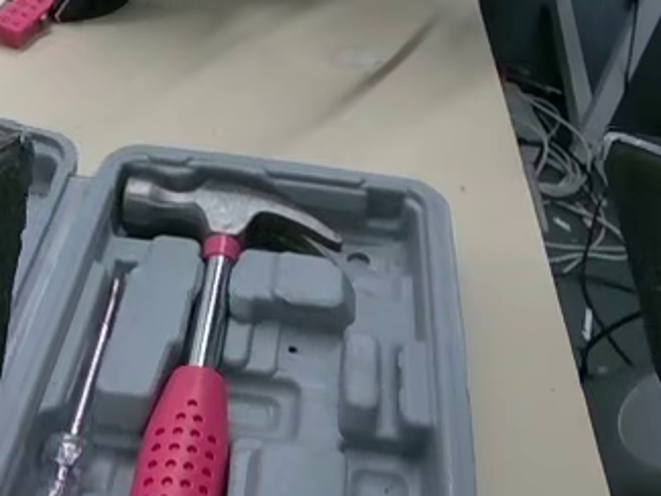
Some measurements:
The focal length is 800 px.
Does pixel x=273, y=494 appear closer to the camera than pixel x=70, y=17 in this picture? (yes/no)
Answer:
yes
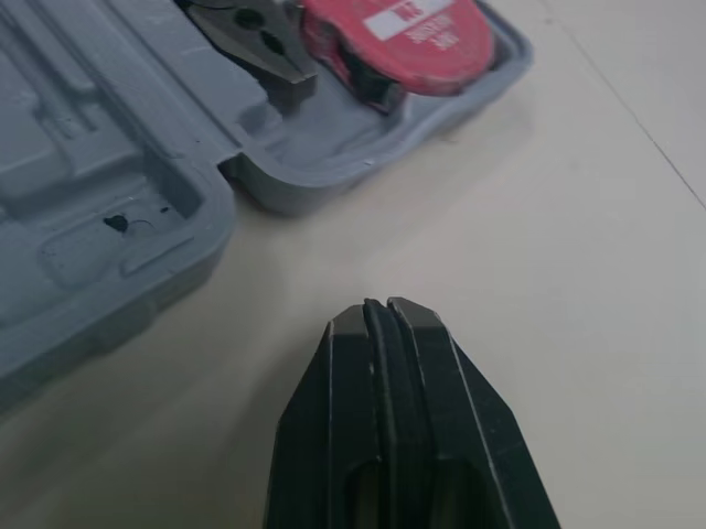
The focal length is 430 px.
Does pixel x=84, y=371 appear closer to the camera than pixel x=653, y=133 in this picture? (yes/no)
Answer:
yes
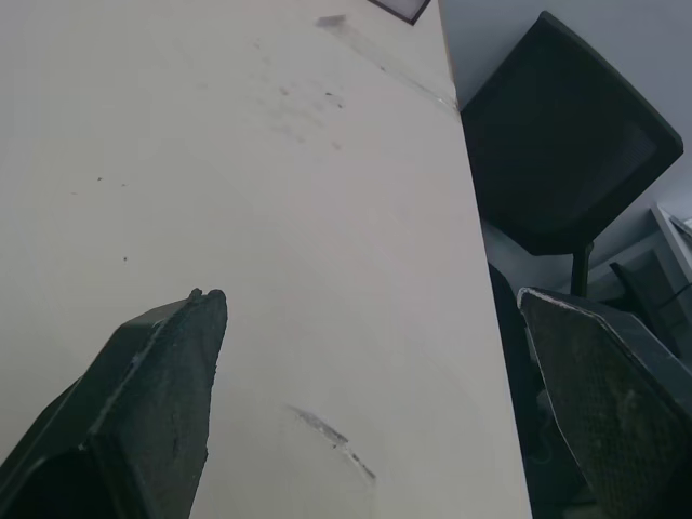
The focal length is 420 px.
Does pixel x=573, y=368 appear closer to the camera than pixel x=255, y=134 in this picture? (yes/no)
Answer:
yes
